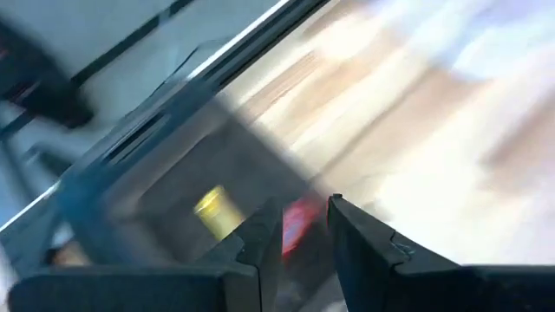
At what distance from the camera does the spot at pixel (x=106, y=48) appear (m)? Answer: 1.413 m.
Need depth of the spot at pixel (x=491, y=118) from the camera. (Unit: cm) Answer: 26.0 cm.
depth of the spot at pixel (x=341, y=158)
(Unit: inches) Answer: 10.4 in.
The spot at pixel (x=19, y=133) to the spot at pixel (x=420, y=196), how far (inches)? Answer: 67.5 in.
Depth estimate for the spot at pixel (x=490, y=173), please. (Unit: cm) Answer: 24.6 cm.
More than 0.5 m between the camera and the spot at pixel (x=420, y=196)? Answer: Nope.
